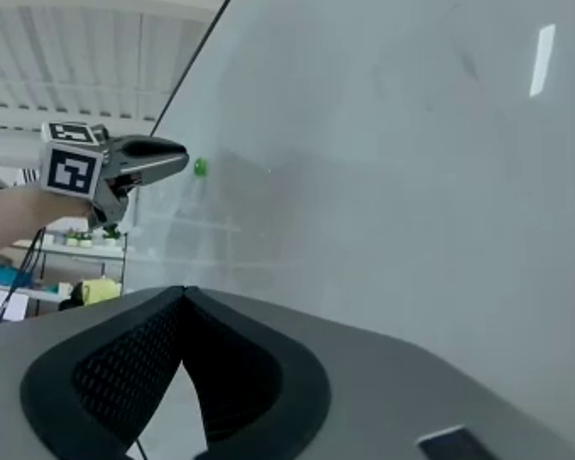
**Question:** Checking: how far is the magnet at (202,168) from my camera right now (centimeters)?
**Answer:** 35.8 cm

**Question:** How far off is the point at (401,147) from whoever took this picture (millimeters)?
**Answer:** 155 mm

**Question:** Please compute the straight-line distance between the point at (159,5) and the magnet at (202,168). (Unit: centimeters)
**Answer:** 148.4 cm

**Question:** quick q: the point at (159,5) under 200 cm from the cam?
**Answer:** Yes

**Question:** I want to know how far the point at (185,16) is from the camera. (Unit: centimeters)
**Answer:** 112.7 cm

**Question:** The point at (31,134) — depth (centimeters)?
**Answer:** 182.6 cm

